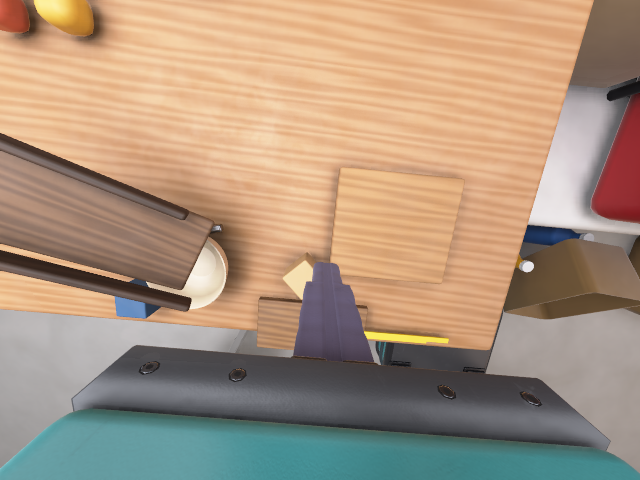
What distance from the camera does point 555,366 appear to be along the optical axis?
139.6 centimetres

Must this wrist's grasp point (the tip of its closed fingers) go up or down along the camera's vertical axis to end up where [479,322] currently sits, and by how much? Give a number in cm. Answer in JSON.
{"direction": "down", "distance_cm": 12.5}

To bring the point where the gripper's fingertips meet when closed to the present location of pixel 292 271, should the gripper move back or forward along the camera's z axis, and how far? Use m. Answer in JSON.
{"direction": "forward", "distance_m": 0.161}

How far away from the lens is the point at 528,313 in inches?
45.90

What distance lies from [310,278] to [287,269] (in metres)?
0.050

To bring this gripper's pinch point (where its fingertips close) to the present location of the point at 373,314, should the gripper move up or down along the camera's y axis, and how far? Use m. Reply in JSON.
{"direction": "down", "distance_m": 0.109}

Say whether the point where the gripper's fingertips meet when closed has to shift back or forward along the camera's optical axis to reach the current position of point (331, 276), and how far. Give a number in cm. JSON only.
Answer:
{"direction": "back", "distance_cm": 3.4}

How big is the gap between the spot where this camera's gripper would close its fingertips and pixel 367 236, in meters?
0.197

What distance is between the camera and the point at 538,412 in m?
0.062

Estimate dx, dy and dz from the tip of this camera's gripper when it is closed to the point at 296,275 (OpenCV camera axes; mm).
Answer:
(-42, 25, 162)

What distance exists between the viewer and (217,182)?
1.264 ft

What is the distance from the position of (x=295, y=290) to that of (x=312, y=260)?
58 mm

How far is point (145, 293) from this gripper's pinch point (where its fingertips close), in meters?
0.221

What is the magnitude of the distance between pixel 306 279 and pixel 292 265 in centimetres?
4.1

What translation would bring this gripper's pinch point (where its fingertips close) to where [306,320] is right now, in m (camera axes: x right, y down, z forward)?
(-0.011, 0.008, -0.094)

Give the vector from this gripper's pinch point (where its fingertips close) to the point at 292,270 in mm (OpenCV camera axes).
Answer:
(-48, 17, 162)

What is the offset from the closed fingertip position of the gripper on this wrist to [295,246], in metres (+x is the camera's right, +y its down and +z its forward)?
(-0.048, -0.020, 0.203)

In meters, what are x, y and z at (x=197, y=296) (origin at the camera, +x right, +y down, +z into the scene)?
(-0.210, 0.097, 0.399)

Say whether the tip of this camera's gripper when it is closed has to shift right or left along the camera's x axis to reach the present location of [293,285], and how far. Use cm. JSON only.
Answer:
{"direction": "left", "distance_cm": 4.7}

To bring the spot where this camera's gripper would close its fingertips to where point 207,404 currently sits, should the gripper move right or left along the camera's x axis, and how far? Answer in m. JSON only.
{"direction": "left", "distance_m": 0.031}
